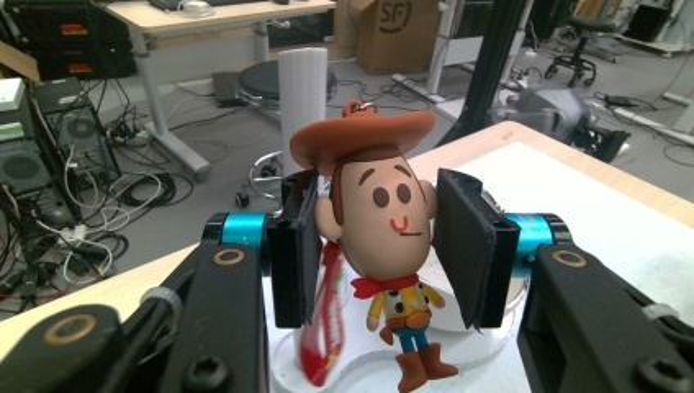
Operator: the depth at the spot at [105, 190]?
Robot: Around 1.38 m.
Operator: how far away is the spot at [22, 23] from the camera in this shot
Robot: Around 1.94 m.
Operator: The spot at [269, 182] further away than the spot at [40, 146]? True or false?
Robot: true
